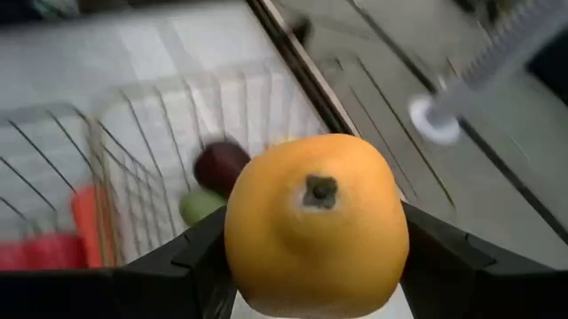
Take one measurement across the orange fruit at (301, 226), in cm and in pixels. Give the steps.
True span ≈ 4.9 cm
Opposite edges: (224, 226), (406, 226)
Span in the image = 406 − 224 = 182 px
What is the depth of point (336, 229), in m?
0.07
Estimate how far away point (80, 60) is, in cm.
42.6
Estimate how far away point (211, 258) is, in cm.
7.0
